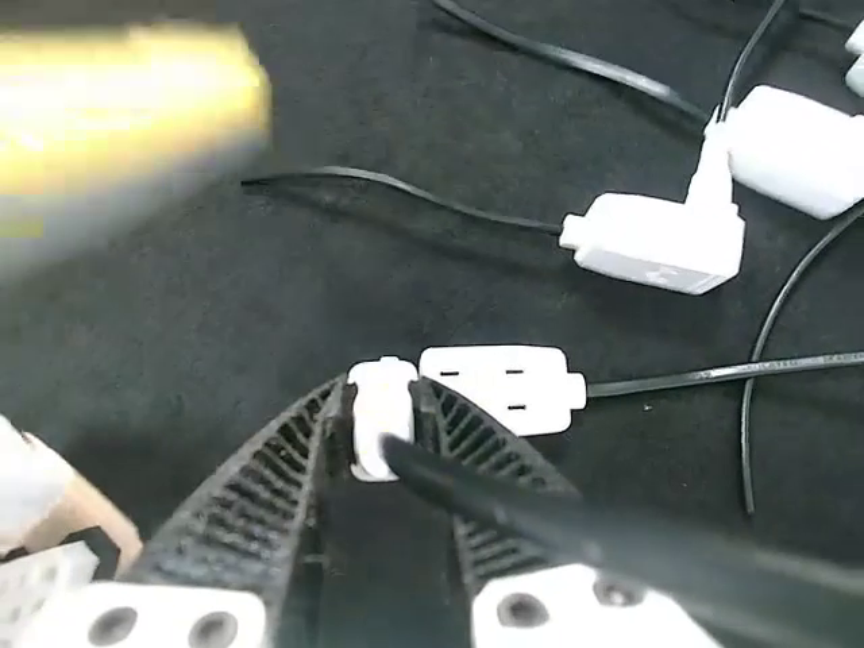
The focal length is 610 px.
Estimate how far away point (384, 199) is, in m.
0.239
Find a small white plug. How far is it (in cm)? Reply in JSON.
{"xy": [367, 420], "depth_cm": 12.4}
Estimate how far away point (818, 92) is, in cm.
23.6
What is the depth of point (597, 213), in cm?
20.7
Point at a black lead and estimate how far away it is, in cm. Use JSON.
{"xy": [567, 533], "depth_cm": 8.5}
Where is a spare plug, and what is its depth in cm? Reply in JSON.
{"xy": [655, 243], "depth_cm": 20.0}
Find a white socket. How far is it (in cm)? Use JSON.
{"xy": [498, 385], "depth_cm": 19.8}
